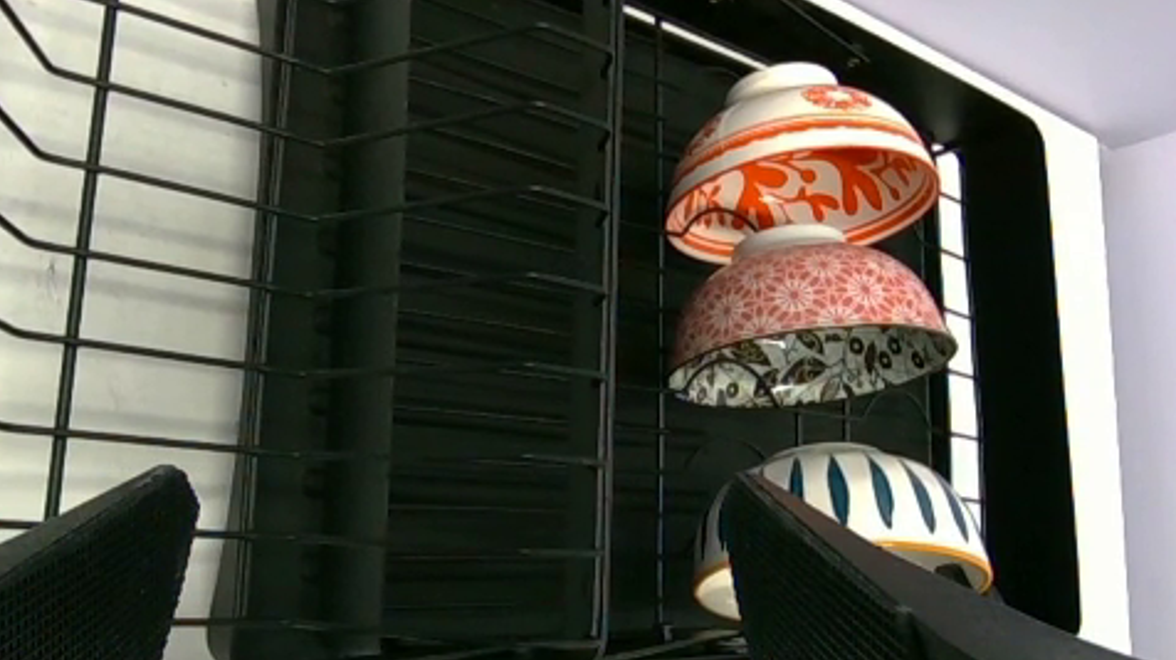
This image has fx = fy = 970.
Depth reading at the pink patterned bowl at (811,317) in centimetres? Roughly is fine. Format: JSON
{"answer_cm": 35}
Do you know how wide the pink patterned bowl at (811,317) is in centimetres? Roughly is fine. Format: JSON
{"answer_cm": 10}
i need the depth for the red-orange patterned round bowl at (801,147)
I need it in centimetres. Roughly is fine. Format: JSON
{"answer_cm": 37}
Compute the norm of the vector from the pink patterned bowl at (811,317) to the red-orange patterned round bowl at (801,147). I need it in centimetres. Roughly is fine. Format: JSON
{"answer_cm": 7}
